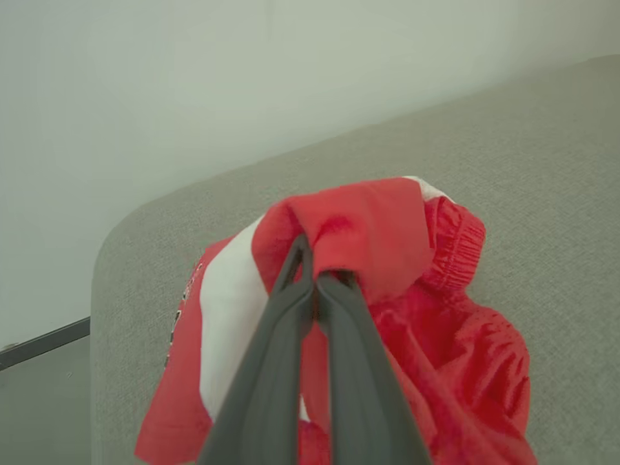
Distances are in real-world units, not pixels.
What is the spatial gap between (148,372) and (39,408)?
20.14 inches

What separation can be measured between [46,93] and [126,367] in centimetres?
34.8

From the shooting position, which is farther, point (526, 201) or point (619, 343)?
point (526, 201)

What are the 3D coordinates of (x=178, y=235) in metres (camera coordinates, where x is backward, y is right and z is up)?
(-0.239, -0.100, -0.002)

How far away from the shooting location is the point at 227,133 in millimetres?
475

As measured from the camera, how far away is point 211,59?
1.287 feet

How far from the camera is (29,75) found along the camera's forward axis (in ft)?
1.070

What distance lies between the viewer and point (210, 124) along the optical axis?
455 mm

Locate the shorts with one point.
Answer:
(376,227)

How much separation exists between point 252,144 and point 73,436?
1.759ft

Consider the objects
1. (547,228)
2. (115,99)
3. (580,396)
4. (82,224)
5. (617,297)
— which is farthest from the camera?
(82,224)

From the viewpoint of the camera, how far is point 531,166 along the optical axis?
290mm

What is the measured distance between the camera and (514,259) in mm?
223

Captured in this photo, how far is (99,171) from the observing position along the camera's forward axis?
17.25 inches

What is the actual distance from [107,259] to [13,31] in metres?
0.270

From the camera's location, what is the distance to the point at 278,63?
43.0 cm

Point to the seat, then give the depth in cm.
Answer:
(596,194), 26.2 cm

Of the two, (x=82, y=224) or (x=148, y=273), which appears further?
(x=82, y=224)

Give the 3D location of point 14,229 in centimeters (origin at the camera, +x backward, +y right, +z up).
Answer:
(-44.6, -44.1, 0.4)
